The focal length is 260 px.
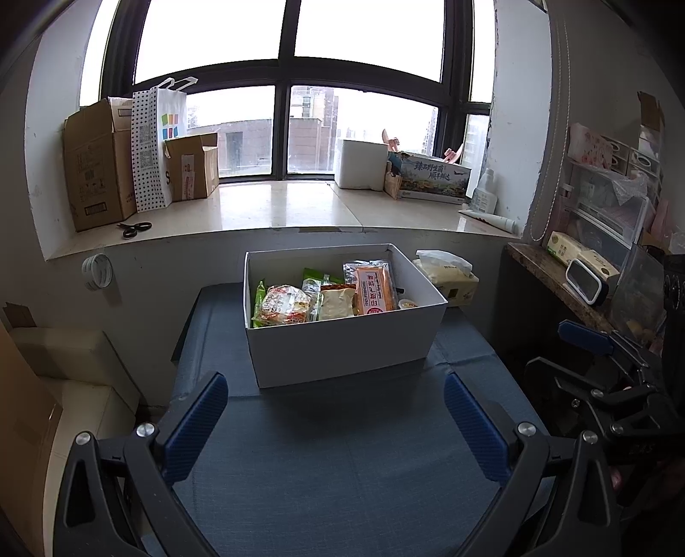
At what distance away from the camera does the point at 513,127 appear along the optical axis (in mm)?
599

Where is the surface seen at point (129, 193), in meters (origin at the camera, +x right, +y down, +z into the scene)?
(-0.636, -0.313, 0.568)

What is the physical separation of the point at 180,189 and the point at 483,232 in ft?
3.13

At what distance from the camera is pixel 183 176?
0.67m

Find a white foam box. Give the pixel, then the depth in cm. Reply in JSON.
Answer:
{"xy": [361, 163], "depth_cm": 82.8}

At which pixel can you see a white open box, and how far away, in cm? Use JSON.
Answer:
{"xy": [342, 347], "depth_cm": 35.4}

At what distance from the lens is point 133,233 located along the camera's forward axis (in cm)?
47.4

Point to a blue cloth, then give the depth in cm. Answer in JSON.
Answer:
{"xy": [342, 463], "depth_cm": 28.0}

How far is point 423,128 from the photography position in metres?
0.97

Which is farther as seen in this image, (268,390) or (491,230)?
(491,230)

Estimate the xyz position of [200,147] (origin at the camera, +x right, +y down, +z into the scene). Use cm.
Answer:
(-41.7, -45.2, 62.5)

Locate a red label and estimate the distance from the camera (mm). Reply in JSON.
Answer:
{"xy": [375, 286], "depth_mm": 438}

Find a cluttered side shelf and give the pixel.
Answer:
(569, 283)

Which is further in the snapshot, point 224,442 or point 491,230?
point 491,230

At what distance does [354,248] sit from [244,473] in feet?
1.40

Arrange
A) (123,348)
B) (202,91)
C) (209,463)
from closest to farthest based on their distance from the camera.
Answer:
1. (209,463)
2. (123,348)
3. (202,91)

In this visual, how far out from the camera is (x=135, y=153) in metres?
0.52

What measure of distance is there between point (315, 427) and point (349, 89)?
1.14 meters

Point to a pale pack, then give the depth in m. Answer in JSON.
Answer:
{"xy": [336, 302], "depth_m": 0.404}

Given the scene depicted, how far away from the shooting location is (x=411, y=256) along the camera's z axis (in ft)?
2.10

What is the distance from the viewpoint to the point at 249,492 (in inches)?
9.17

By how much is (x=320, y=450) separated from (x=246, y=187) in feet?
2.85

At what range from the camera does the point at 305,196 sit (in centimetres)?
76.5
